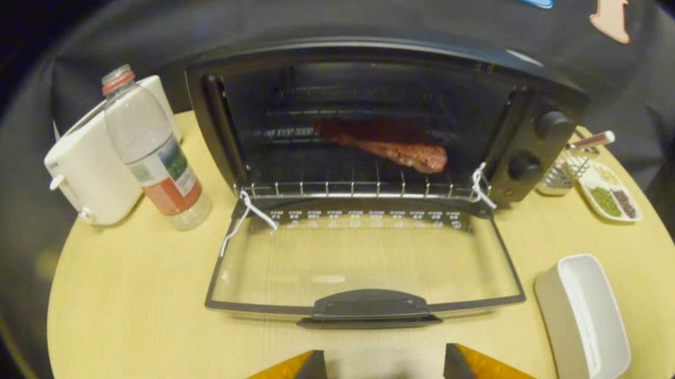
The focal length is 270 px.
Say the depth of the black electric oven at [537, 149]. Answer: 19.8 cm.
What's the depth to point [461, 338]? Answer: 16.9 cm.
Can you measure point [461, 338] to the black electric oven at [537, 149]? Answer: 20.8 cm.
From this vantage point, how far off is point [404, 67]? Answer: 16.8 cm.
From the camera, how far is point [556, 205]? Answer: 27.7 cm.
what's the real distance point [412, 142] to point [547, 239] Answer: 20.6 cm.
